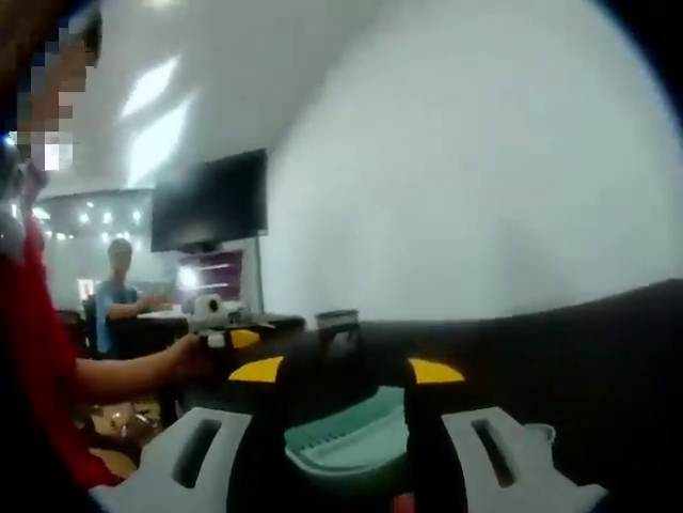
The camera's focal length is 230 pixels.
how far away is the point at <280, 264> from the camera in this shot 205.1 cm
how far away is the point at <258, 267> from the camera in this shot 281.4 cm
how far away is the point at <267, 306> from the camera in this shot 256.6 cm
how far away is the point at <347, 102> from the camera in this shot 106.8 cm
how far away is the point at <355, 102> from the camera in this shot 100.3 cm
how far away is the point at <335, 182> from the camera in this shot 119.7 cm
